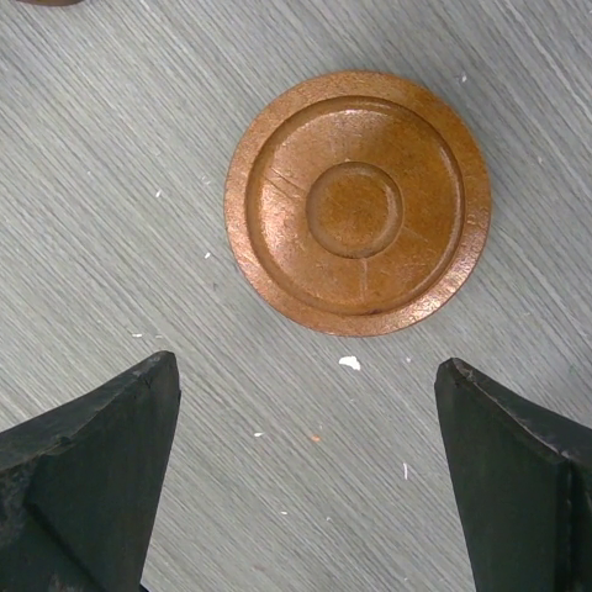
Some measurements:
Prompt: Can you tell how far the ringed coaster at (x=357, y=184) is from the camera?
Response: about 220 mm

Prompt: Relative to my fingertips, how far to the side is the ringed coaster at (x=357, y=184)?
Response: 20 mm to the right

